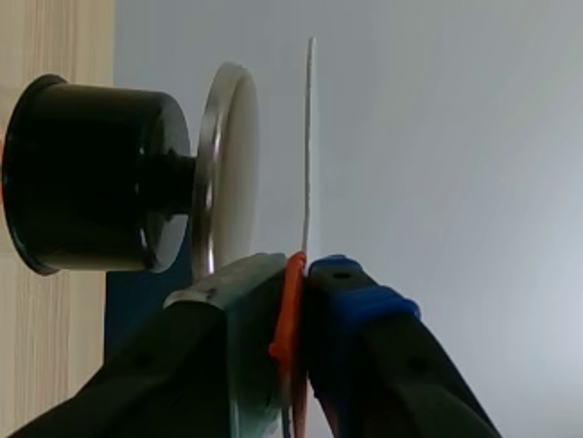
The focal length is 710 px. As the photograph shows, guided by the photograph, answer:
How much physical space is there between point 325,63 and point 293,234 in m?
0.494

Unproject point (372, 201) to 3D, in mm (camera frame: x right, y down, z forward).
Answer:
(171, -35, 1473)

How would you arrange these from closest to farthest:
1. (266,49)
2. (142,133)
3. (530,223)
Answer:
(142,133)
(266,49)
(530,223)

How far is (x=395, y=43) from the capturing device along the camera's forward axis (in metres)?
1.138

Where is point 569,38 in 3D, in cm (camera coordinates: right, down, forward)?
(44.1, -28.7, 109.0)

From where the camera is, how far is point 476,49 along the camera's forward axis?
1.130 metres

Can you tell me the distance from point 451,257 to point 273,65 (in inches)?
26.07

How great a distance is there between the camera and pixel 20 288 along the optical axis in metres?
0.402

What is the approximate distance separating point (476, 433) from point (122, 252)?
0.083 m

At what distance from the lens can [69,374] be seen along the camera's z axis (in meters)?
0.476

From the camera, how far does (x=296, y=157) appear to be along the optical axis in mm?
1380

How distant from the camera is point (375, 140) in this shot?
1323 millimetres

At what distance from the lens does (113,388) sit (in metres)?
0.083

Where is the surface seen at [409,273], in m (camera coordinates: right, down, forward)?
(0.287, 0.133, 1.679)

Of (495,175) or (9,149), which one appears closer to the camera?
(9,149)

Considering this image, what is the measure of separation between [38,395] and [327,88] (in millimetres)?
896

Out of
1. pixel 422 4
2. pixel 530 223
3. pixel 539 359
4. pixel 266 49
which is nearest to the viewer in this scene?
pixel 422 4

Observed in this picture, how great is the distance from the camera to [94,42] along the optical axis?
0.505 metres

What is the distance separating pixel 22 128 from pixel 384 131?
47.24 inches

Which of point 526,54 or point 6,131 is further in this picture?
point 526,54

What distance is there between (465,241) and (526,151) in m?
0.305

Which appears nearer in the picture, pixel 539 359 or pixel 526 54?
pixel 526 54

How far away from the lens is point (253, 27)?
113.9 cm
